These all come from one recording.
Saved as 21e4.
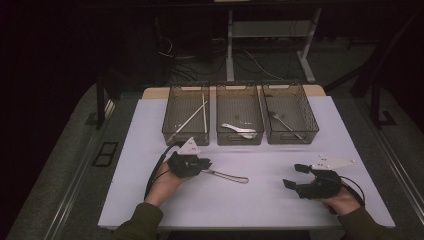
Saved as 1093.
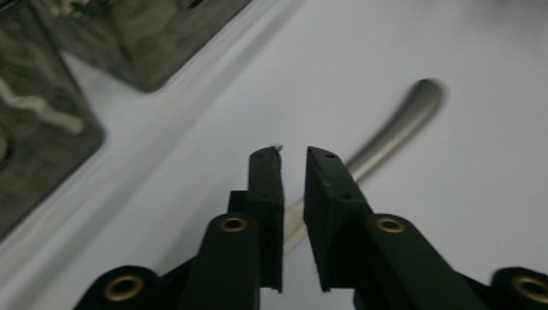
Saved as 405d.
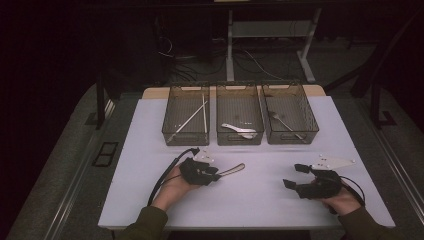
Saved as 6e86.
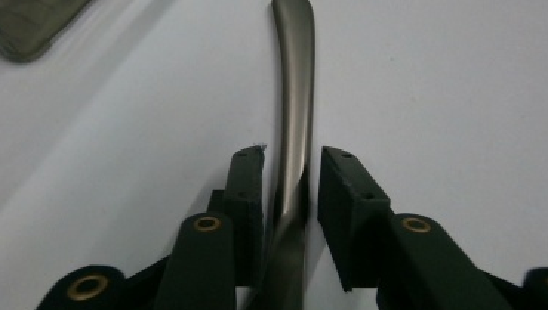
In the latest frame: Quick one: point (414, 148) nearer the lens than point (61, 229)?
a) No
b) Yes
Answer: a
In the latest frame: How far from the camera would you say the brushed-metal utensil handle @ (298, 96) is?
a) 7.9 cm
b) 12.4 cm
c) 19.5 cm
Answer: b
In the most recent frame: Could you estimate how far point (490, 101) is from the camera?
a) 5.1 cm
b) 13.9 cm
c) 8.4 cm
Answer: b
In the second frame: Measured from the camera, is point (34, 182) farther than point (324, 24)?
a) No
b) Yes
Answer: a
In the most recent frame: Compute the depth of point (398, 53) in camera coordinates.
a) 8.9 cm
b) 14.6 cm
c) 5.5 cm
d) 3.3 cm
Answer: b
